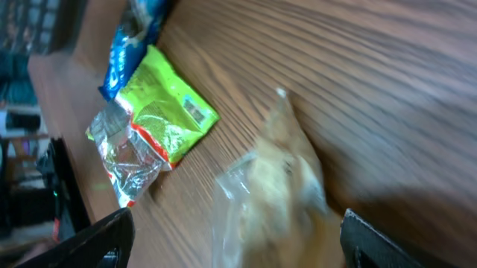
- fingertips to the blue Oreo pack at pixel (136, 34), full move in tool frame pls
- left: 0.122m, then up: 0.059m, then forward: 0.242m
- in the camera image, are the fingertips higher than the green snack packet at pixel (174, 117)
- no
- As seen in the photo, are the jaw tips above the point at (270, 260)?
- yes
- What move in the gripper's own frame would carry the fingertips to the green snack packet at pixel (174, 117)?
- left: 0.066m, then down: 0.021m, then forward: 0.168m
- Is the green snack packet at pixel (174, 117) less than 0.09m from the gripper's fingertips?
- no
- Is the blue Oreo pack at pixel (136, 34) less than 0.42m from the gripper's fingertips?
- yes
